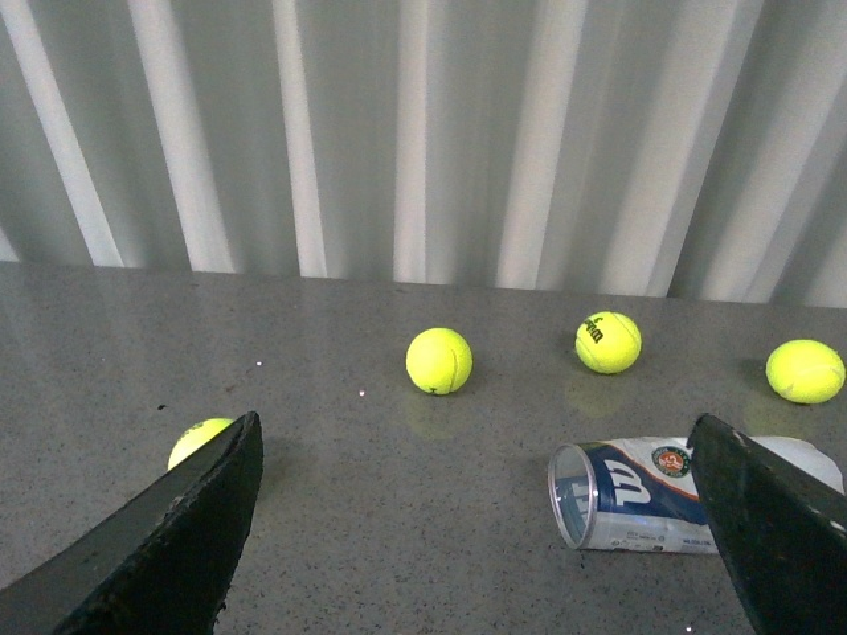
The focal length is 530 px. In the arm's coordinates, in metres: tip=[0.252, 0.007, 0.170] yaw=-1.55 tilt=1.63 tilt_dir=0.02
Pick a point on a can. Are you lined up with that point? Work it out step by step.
Can: at (635, 494)
Going straight down, the gripper lands: below the image
Error right in the image ~ 0.143 m
Error up in the image ~ 0.192 m
Image right, in the arm's axes = (cos(yaw), sin(yaw)) = (cos(-1.55), sin(-1.55)) = (0.021, -1.000)
Image up, in the arm's axes = (-sin(yaw), cos(yaw)) = (1.000, 0.021)
Move = error right * image right + error up * image up = 0.143 * (0.021, -1.000) + 0.192 * (1.000, 0.021) = (0.195, -0.139) m
Target = tip + move = (0.252, 0.007) + (0.195, -0.139) = (0.447, -0.132) m
Length of the move = sqrt(0.195**2 + (-0.139)**2) = 0.239 m
Lined up (within 0.02 m)? 0.239 >= 0.02, so no
